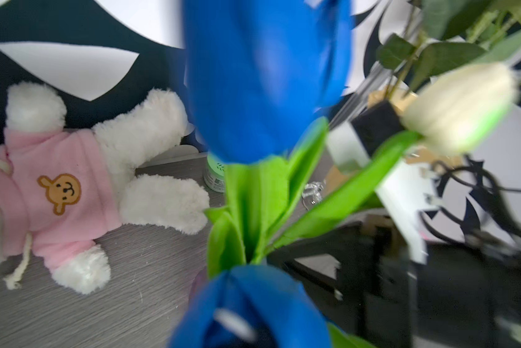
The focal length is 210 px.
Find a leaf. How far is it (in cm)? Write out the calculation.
Pixel: (397, 50)
Opposite edges: (385, 43), (403, 60)
Span in pixels = √((403 - 385)² + (60 - 43)²) = 25 px
Real span ≈ 2.6 cm
Distance from the camera = focal length · real span / span in pixels = 210 · 2.6 / 25 = 21.8 cm
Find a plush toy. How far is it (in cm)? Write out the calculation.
Pixel: (39, 194)
Opposite edges: (57, 95), (77, 291)
Span in pixels = √((77 - 57)² + (291 - 95)²) = 197 px
Real span ≈ 20.3 cm
Distance from the camera = focal length · real span / span in pixels = 210 · 20.3 / 197 = 21.6 cm
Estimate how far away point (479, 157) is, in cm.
42.2
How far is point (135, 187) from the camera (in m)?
0.256
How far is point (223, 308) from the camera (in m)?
0.064
